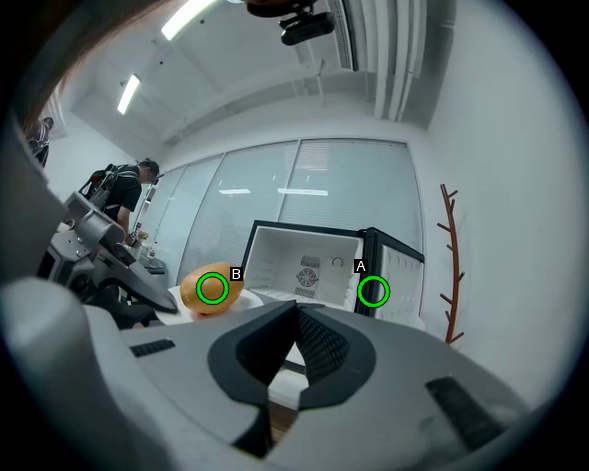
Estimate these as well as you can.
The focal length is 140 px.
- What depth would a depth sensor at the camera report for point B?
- That's 141 mm.
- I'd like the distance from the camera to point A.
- 299 mm, roughly.
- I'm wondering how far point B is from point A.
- Close to 337 mm.
